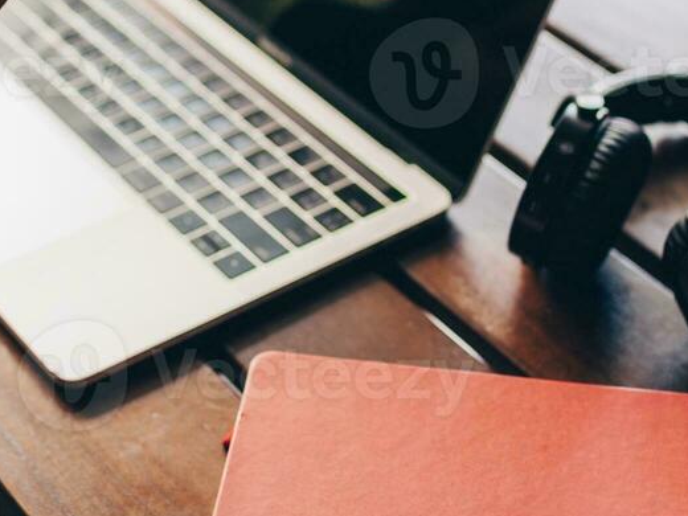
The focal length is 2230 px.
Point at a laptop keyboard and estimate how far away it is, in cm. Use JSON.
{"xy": [180, 122], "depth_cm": 102.3}
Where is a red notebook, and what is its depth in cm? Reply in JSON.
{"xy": [487, 511], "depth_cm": 82.2}
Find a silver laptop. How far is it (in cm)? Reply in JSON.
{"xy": [275, 13], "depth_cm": 105.6}
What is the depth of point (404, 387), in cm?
87.4
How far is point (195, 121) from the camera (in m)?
1.021
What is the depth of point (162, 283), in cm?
93.3
